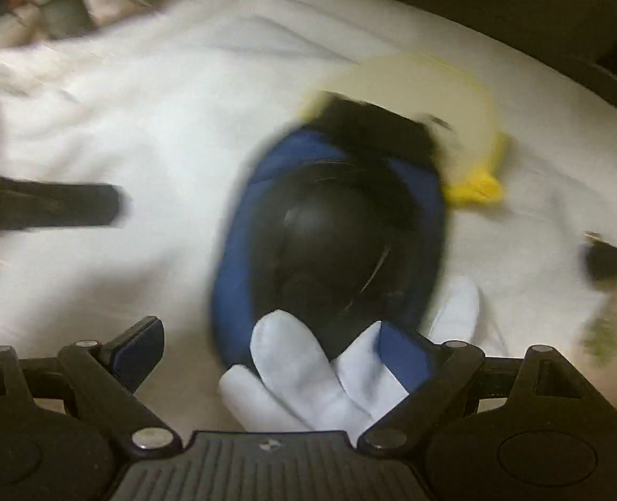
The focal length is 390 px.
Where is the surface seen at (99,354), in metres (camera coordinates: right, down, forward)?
(-0.053, 0.028, 0.091)

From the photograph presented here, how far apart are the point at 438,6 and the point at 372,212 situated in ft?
0.671

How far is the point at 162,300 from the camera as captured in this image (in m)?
0.220

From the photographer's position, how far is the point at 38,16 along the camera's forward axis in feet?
1.582

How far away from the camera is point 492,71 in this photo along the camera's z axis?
269 millimetres

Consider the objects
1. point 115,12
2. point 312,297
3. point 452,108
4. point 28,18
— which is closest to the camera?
point 312,297

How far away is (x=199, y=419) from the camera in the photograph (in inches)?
6.97

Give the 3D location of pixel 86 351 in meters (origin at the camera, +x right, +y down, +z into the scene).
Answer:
(-0.053, 0.026, 0.085)

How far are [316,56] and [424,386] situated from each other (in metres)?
0.269

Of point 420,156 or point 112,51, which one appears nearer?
point 420,156

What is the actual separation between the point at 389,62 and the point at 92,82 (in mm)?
334

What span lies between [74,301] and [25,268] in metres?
0.060

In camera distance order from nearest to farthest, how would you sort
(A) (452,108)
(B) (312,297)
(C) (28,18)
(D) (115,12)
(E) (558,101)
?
(B) (312,297), (A) (452,108), (E) (558,101), (C) (28,18), (D) (115,12)

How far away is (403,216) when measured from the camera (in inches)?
6.64

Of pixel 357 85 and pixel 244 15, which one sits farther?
pixel 244 15

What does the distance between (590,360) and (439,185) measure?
0.363ft

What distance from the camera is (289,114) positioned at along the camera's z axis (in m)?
0.252

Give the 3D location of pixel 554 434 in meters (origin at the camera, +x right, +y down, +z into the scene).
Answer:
(0.043, 0.032, 0.055)

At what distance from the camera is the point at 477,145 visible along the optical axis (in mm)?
182

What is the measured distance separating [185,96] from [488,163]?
0.761ft

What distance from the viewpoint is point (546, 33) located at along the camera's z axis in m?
0.190

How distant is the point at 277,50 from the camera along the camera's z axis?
0.974ft

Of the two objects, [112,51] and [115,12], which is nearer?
[112,51]
